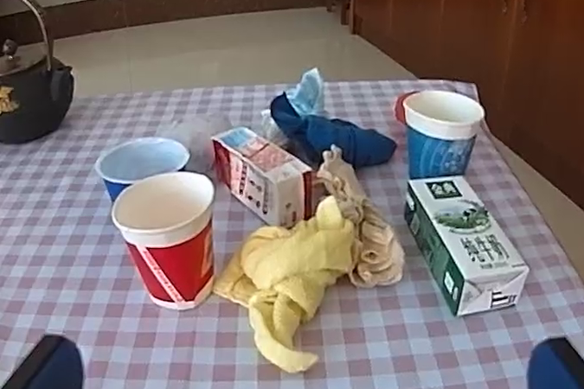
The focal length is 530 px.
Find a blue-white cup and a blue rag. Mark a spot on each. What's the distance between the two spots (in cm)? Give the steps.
Blue-white cup: pixel (442, 121), depth ≈ 44.2 cm
Blue rag: pixel (365, 149), depth ≈ 51.9 cm
Difference in the image plane ≈ 6.1 cm
Depth difference = 51.9 − 44.2 = 7.7 cm
Straight-line distance = √(difference in the image plane² + depth difference²) = √(6.1² + 7.7²) = 9.8 cm
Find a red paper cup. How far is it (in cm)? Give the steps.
Pixel: (163, 214)
Opposite edges: (163, 174), (163, 306)
Span in the image = 306 − 174 = 132 px
True span ≈ 9.6 cm
Depth = focal length × true span / span in the image = 530 × 9.6 / 132 = 38.5 cm
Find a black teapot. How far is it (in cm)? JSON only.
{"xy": [19, 98], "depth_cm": 56.2}
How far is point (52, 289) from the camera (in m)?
0.392
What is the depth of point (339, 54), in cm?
223.7
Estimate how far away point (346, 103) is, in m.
0.674
